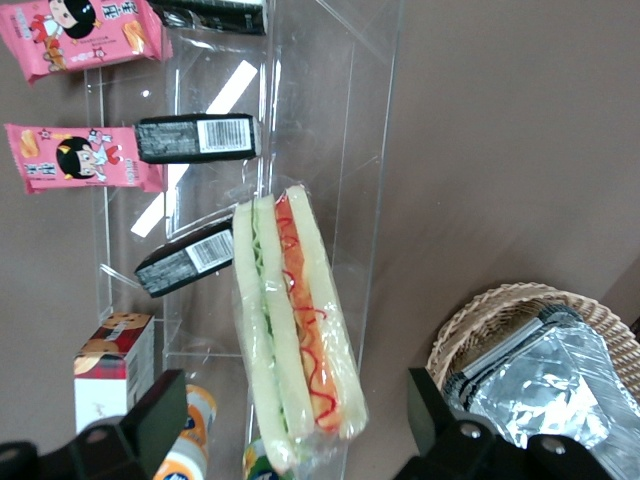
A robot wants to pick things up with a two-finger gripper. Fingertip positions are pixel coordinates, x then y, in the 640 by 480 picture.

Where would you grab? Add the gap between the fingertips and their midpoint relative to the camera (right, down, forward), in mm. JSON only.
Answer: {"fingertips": [[203, 100], [210, 176]], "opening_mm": 52, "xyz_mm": [-82, -71, 270]}

